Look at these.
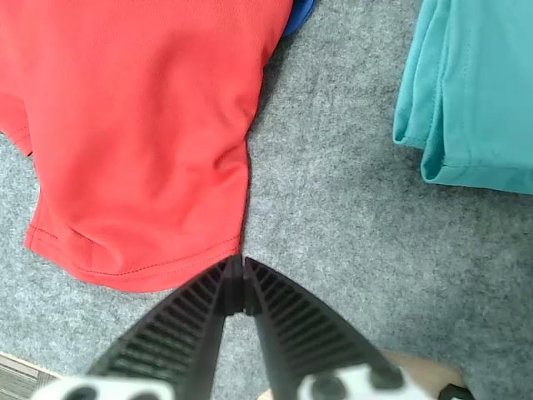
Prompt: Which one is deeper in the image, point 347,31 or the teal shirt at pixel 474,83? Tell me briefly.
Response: Point 347,31.

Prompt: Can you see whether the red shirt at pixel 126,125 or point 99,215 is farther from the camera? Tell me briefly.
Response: point 99,215

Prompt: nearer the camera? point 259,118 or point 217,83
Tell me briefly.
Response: Point 217,83 is closer.

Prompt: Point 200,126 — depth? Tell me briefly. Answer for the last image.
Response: The depth is 212 mm.

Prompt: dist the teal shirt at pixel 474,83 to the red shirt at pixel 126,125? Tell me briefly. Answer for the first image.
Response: Around 177 mm, point to point.

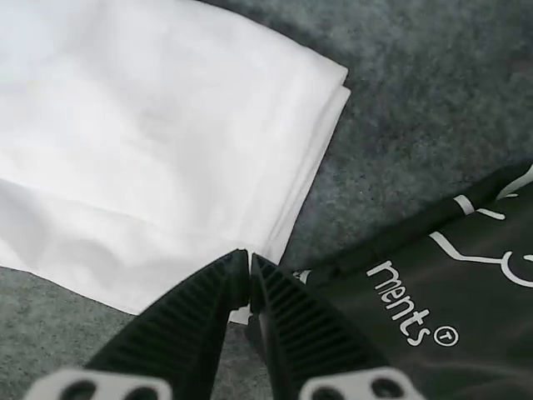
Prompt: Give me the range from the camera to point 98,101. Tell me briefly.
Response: Roughly 169 mm.

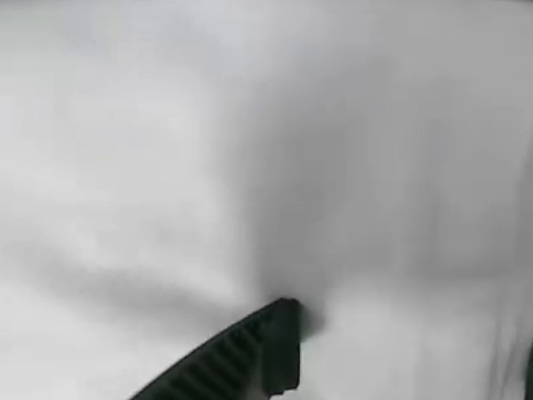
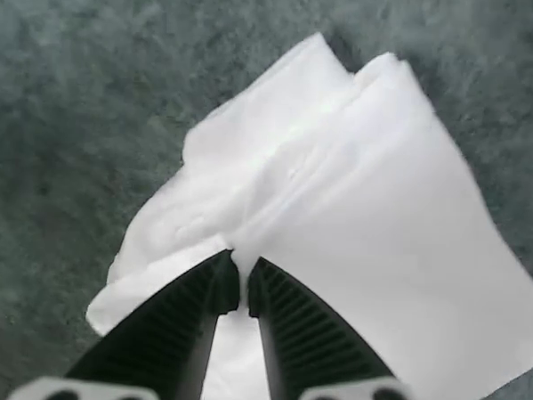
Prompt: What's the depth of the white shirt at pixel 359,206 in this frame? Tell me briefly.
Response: About 151 mm.

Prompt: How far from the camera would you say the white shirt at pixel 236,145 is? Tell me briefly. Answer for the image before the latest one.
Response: Roughly 104 mm from the viewpoint.

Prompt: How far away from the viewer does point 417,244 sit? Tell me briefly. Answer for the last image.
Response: 158 mm, roughly.

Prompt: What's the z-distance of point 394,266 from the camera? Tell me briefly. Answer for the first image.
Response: Depth: 224 mm.

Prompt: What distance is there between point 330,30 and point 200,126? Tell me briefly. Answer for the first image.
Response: Looks like 96 mm.

